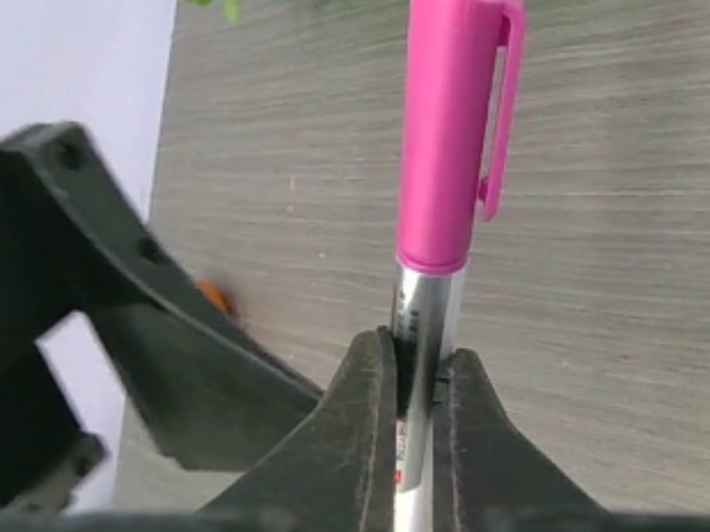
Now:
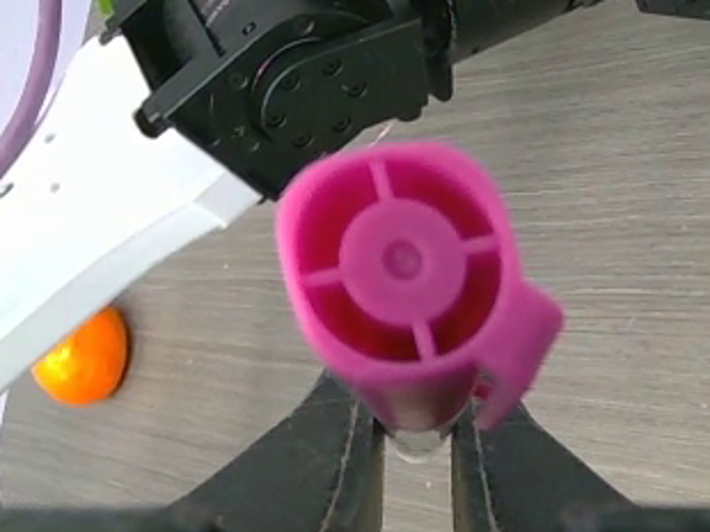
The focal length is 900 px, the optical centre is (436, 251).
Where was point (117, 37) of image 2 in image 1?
moved
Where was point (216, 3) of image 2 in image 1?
moved
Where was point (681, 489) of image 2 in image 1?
out of view
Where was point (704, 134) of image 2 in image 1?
out of view
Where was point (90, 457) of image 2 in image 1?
hidden
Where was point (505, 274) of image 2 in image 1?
moved
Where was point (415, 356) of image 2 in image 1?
moved
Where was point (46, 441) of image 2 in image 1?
hidden
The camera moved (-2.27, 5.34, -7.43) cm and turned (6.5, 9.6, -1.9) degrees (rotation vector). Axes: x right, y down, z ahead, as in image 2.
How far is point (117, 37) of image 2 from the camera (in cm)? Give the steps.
Same point in image 1: it moved, so can't triangulate
Depth ≈ 28.4 cm
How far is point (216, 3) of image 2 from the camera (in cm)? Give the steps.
Same point in image 1: it moved, so can't triangulate
Depth ≈ 27.1 cm
